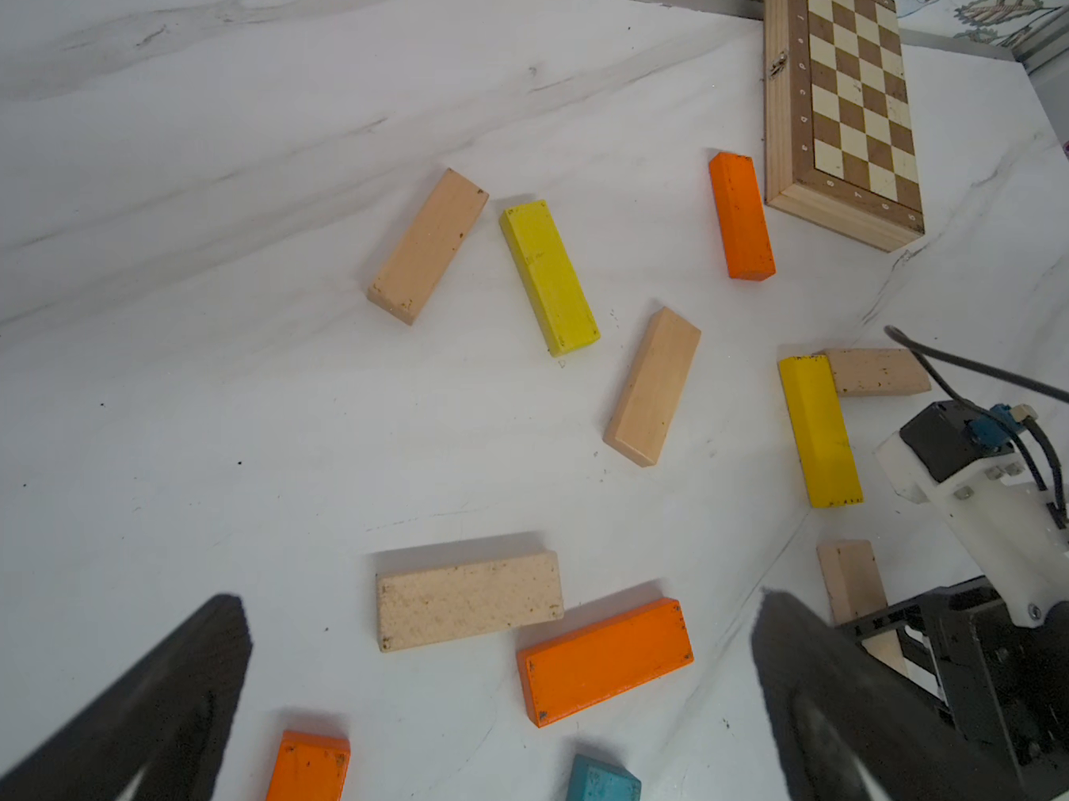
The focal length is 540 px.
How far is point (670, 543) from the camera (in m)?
0.303
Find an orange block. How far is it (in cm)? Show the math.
Location: (614, 655)
Edges: (524, 691), (686, 631)
Size in pixels = sqrt((686 - 524)**2 + (691 - 631)**2) = 173 px
Real size ~ 8.9 cm
Distance from the camera = focal length * real size / size in pixels = 540 * 8.9 / 173 = 27.8 cm
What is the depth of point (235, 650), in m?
0.093
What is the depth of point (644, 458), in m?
0.301
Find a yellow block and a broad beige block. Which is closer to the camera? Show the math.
Yellow block: pixel (540, 255), depth ~ 31.8 cm
Broad beige block: pixel (456, 602), depth ~ 24.9 cm
Compare the depths: 24.9 < 31.8
Closer: broad beige block
